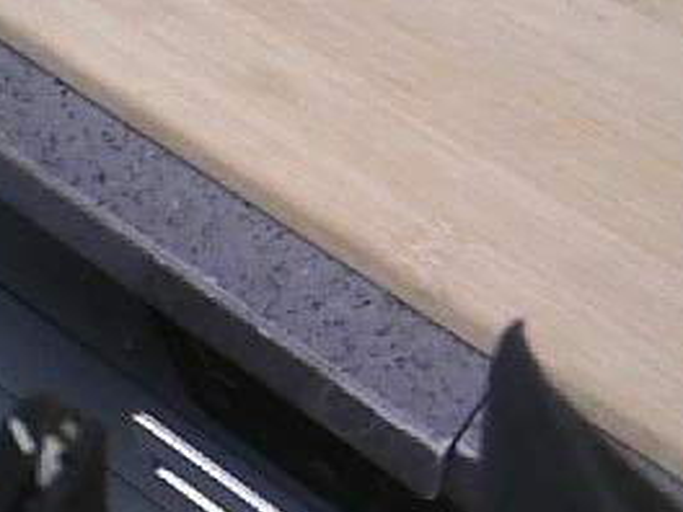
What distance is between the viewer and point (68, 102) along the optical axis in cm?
36.8

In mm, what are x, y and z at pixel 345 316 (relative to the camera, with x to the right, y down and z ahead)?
(1, 16, 338)

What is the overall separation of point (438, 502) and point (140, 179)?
12.0 cm

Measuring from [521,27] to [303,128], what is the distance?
7.1 centimetres

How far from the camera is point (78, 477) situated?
0.339 feet

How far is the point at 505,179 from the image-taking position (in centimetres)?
33.9

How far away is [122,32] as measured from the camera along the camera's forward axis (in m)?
0.36

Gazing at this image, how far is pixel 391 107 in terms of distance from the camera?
349 millimetres

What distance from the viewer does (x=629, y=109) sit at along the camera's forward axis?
350 millimetres

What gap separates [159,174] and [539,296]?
0.11 meters

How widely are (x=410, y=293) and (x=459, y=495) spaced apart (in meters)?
0.05

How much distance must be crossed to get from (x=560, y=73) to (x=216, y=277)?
111 millimetres

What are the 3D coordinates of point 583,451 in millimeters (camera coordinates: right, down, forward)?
(18, 14, 99)

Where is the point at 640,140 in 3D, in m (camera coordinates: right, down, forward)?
(0.080, -0.031, 0.345)

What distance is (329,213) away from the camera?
33.5 cm

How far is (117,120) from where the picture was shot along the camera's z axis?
0.37 m

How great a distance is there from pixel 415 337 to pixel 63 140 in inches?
4.56

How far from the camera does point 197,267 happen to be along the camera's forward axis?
34.4 centimetres
